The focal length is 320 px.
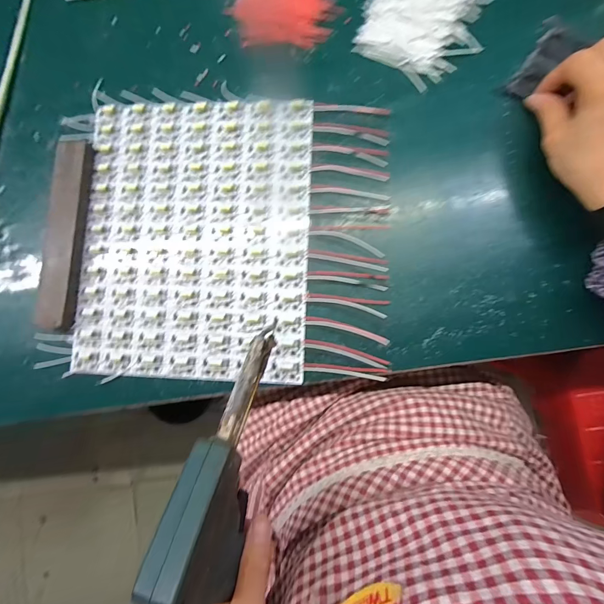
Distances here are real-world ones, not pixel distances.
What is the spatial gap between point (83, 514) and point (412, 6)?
181.1 cm

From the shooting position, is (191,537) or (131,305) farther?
(131,305)

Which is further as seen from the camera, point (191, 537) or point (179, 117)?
point (179, 117)

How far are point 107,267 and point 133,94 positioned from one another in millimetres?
195

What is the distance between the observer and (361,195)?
0.32 metres

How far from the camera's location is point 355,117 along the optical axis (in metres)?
0.33

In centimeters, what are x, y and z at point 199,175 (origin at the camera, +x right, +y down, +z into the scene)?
(-10.9, -13.5, 33.4)

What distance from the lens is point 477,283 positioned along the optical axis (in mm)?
307

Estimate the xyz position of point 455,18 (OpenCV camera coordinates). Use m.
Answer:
(0.158, -0.293, 0.322)

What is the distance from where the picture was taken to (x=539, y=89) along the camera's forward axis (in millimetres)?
294

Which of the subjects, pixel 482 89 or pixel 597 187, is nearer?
pixel 597 187

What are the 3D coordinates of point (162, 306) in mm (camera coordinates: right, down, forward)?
(-145, 5, 332)

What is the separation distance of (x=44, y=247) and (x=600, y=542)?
1.684ft

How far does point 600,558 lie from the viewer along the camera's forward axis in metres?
0.18

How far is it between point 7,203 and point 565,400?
81.3cm

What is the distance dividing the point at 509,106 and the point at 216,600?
474 mm

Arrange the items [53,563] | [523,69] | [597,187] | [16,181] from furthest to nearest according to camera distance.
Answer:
[53,563]
[16,181]
[523,69]
[597,187]

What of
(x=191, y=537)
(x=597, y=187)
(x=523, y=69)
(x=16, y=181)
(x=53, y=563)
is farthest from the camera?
(x=53, y=563)

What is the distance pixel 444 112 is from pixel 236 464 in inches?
14.38

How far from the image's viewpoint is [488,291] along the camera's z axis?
30.6cm

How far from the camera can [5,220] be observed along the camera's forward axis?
14.01 inches

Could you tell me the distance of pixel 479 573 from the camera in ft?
0.59

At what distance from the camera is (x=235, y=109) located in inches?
13.19
